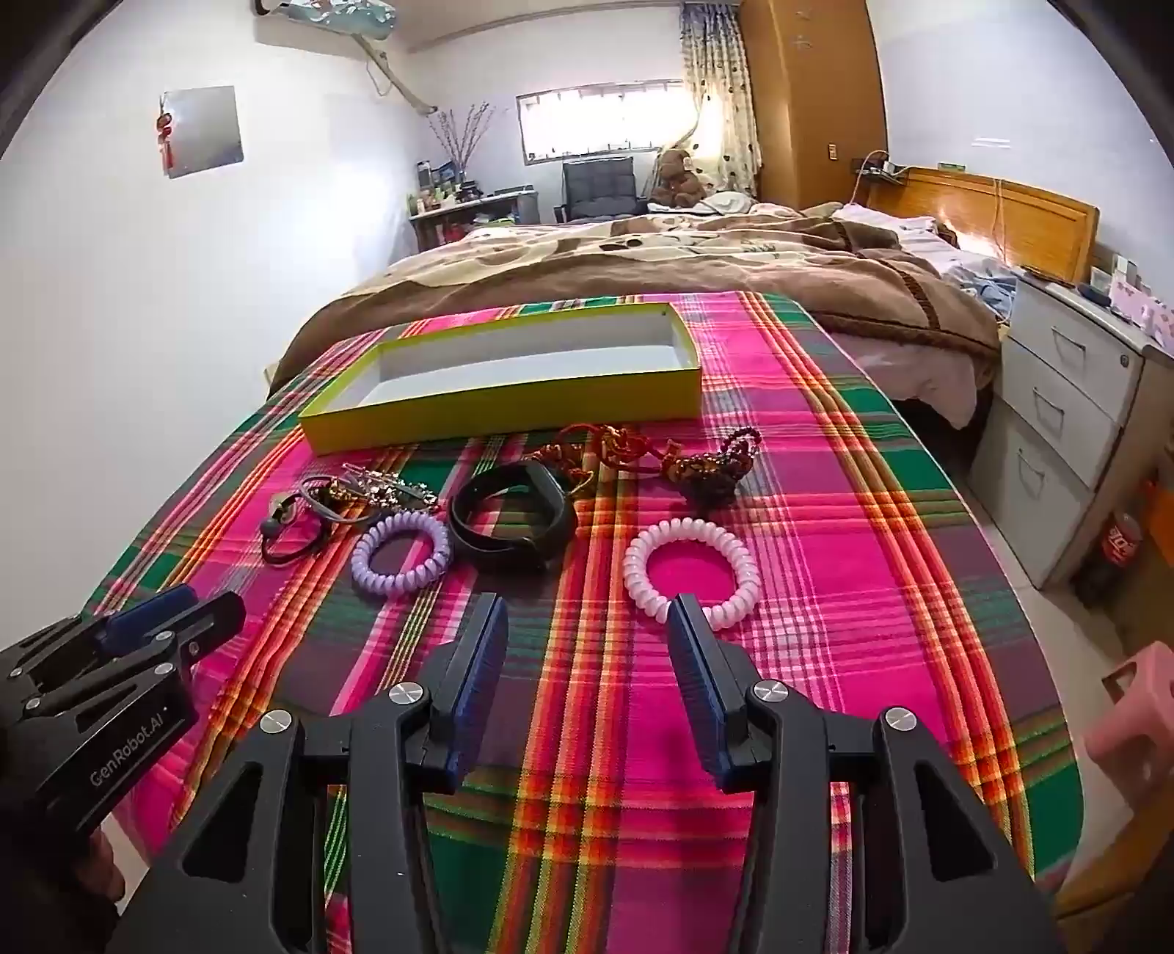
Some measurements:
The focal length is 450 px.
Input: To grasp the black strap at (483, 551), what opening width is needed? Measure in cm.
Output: 5
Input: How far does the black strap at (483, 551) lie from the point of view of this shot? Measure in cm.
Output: 18
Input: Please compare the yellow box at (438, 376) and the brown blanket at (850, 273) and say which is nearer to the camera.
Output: yellow box
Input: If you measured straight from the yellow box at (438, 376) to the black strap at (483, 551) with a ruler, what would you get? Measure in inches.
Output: 10
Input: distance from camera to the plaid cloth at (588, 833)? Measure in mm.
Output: 101
